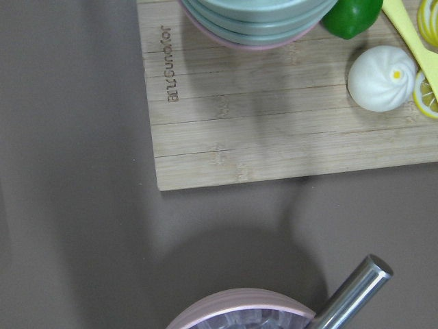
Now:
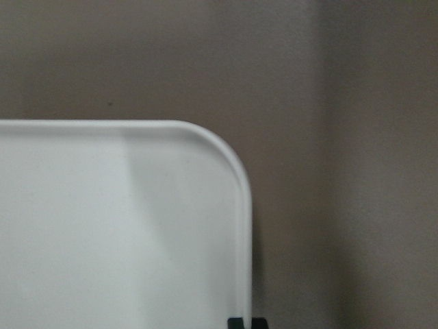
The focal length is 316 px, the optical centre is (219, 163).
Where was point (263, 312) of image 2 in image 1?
out of view
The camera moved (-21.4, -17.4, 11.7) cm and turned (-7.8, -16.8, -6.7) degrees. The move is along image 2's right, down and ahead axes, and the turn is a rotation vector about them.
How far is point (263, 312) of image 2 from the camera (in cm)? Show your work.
Match in image 1: out of view, so can't triangulate
Depth ≈ 25.8 cm
